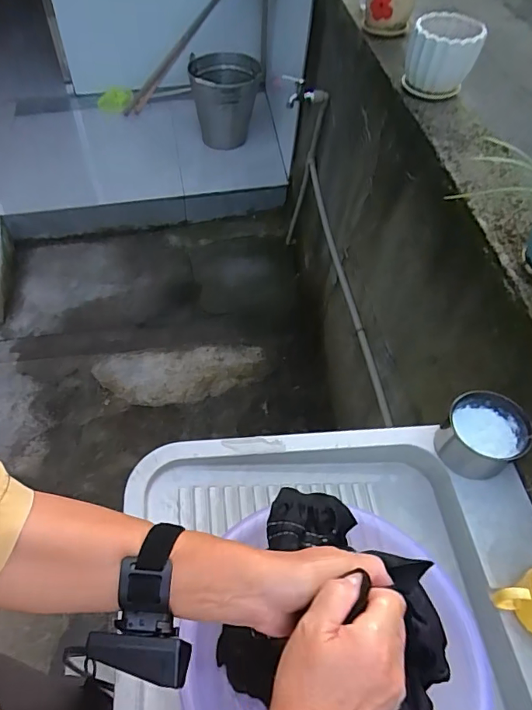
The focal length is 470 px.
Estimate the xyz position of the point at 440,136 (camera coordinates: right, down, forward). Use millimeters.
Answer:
(337, -426, 997)

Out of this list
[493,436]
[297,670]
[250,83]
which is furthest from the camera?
[250,83]

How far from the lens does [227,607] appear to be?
1.055 ft

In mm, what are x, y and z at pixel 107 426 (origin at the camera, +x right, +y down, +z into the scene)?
(-561, 253, 1583)

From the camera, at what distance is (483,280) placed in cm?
79.6

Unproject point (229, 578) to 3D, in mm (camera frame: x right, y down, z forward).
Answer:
(-27, 160, 321)

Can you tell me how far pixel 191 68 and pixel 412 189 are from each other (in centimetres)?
137.6

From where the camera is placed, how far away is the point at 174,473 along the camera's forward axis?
2.266 feet

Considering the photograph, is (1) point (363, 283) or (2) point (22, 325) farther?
(2) point (22, 325)

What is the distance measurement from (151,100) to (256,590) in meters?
2.368

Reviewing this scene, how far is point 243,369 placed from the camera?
175.2 cm

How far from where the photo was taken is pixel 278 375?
5.689 ft

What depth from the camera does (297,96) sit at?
1.561 metres

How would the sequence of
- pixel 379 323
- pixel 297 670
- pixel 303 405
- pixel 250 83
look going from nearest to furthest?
pixel 297 670 < pixel 379 323 < pixel 303 405 < pixel 250 83

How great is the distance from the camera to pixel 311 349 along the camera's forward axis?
1746 millimetres

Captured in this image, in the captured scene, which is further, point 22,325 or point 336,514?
point 22,325

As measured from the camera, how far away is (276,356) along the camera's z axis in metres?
1.788

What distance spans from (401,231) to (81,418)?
1.157m

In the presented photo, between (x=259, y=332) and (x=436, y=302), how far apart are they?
3.164 feet

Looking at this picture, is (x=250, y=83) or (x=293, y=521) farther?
(x=250, y=83)

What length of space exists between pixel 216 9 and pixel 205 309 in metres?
1.303

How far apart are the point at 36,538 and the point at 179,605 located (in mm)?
111

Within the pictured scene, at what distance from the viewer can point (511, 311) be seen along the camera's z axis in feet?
2.375
